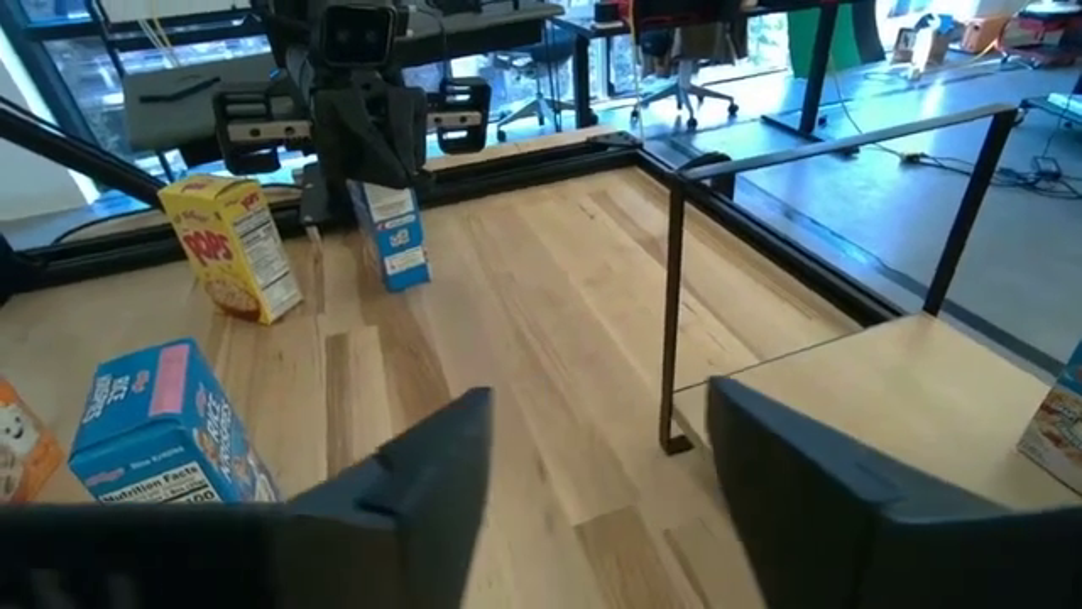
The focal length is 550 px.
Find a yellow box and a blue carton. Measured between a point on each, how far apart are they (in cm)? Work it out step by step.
Yellow box: pixel (215, 205), depth ≈ 42.9 cm
Blue carton: pixel (384, 205), depth ≈ 47.8 cm
Offset in the image plane ≈ 12.0 cm
Depth offset = 47.8 - 42.9 = 4.9 cm
Straight-line distance = sqrt(offset in the image plane^2 + depth offset^2) = sqrt(12.0^2 + 4.9^2) = 13.0 cm
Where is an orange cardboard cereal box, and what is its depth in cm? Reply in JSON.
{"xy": [31, 455], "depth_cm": 35.1}
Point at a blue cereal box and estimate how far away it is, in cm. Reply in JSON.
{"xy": [163, 450], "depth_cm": 22.4}
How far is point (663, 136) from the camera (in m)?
3.423
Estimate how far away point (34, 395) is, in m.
0.435
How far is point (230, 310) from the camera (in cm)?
50.4
